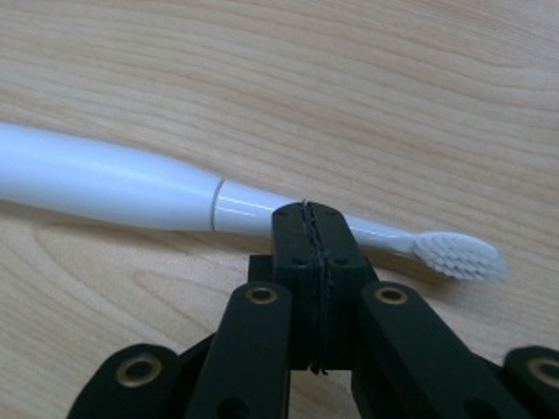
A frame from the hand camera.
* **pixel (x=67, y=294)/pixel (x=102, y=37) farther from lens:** Pixel (x=102, y=37)
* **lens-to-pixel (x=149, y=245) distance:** 12.3 centimeters
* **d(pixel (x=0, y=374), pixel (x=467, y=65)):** 19.2 centimeters
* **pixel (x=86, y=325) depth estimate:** 11.4 centimeters
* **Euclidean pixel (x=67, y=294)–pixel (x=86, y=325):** 1.2 centimeters
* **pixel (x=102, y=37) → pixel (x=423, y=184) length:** 14.3 centimeters
